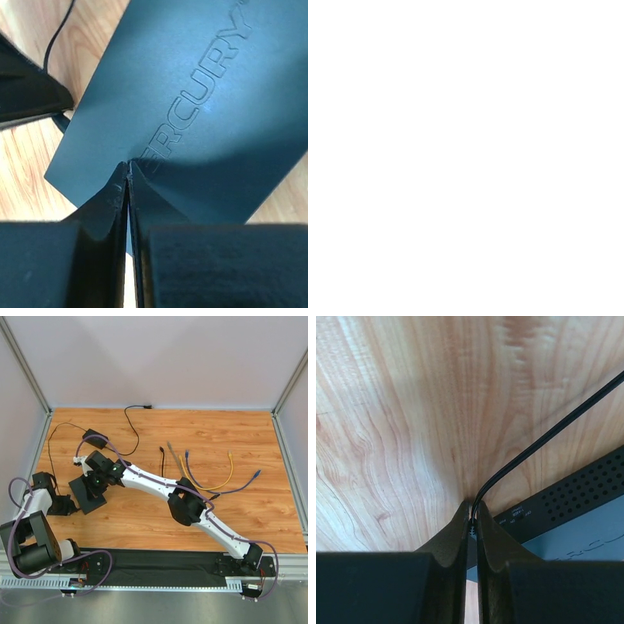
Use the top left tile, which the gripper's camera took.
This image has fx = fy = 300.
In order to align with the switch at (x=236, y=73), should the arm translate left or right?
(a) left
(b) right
b
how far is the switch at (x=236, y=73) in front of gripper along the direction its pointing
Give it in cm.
1.4 cm.
